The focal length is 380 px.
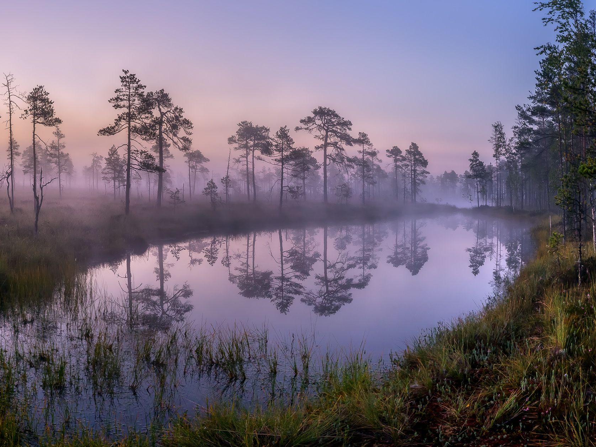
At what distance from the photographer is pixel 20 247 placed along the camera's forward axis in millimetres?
16290

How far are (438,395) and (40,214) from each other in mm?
34282

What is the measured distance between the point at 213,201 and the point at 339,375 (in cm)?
3865

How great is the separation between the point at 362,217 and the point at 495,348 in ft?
160

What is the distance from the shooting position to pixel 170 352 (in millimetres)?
7694

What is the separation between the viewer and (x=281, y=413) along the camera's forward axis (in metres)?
4.63

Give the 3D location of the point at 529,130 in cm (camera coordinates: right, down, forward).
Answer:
(2139, -861, 3568)

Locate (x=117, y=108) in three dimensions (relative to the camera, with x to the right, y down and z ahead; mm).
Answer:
(-14948, -9552, 31600)

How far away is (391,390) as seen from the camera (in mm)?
5237

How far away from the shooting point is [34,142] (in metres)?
32.4

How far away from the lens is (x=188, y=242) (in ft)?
92.4

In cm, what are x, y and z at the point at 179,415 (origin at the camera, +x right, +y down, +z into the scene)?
(-170, 275, 548)

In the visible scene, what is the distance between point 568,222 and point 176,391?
776 inches

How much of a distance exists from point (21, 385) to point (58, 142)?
8056 centimetres

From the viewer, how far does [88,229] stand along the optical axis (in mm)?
24600

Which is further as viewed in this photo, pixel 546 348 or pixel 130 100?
pixel 130 100

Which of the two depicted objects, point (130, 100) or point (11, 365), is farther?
point (130, 100)

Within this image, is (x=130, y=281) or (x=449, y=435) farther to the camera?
(x=130, y=281)

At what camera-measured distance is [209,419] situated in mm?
4520

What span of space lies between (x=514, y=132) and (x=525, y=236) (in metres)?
25.7

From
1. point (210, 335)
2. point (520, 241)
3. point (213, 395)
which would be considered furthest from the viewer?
point (520, 241)

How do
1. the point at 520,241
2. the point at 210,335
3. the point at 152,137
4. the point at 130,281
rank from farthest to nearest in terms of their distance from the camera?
the point at 152,137 → the point at 520,241 → the point at 130,281 → the point at 210,335

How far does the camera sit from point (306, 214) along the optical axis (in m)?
49.7
